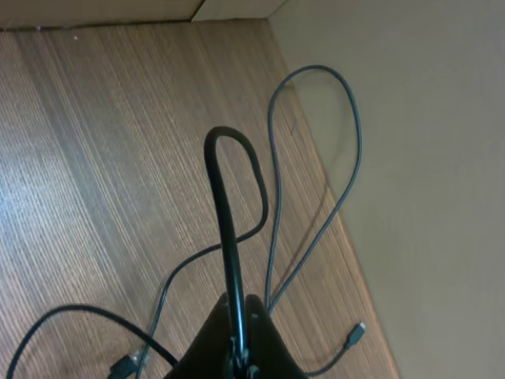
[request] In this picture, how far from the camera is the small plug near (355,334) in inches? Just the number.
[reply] 16.3
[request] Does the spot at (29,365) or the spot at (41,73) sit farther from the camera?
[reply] spot at (41,73)
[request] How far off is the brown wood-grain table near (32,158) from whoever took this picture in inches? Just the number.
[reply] 10.6
